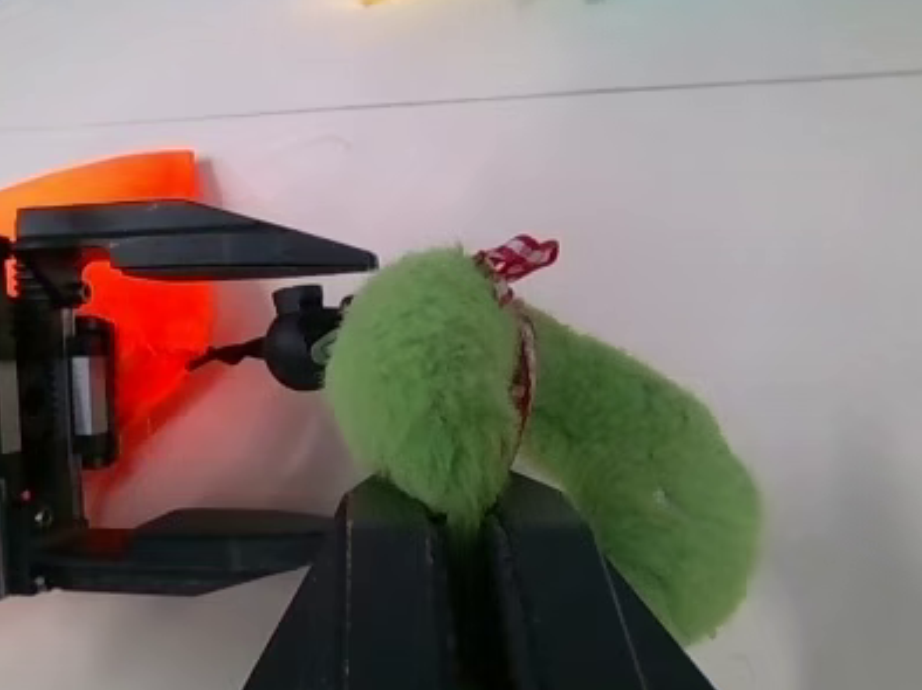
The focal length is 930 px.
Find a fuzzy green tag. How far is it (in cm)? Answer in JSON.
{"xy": [548, 431], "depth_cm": 10.9}
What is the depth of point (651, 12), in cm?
35.3
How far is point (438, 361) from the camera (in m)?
0.089
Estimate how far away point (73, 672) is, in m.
0.217
